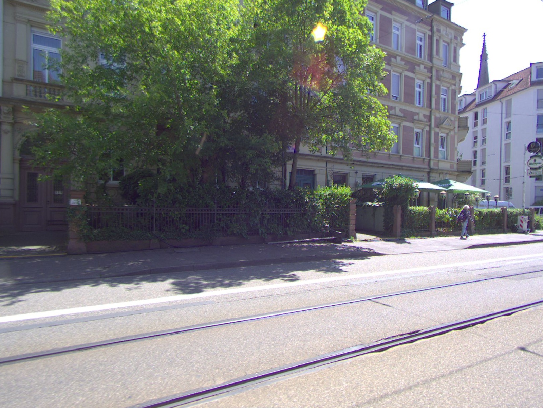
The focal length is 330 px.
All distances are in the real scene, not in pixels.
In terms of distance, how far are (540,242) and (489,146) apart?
35.4 m

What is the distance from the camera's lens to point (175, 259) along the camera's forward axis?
8.79 meters

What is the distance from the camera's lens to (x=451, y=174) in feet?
90.2

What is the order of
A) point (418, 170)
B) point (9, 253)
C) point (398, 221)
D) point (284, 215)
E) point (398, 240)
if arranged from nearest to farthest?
point (9, 253), point (284, 215), point (398, 240), point (398, 221), point (418, 170)

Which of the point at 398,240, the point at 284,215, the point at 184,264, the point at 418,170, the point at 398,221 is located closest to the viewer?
the point at 184,264

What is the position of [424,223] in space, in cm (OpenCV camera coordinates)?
(783, 94, 1711)

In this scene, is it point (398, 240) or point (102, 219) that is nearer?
point (102, 219)

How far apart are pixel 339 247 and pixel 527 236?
11867 millimetres

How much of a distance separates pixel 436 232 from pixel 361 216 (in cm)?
394

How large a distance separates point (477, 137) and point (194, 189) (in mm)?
48811

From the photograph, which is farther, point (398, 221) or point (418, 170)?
point (418, 170)

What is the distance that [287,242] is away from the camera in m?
12.4

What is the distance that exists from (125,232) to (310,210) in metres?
6.66

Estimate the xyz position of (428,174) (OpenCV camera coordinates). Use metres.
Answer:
(12.23, -2.18, 25.97)

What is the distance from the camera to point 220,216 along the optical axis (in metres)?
11.4

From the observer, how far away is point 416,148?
84.9ft

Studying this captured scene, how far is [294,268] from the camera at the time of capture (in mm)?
8421

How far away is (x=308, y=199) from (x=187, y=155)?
498 cm

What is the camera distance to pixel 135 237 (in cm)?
997

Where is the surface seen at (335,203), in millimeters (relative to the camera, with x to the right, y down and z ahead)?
(2636, 1, 13812)

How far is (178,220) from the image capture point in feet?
35.9

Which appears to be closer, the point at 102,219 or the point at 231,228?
the point at 102,219

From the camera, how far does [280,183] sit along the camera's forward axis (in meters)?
19.4
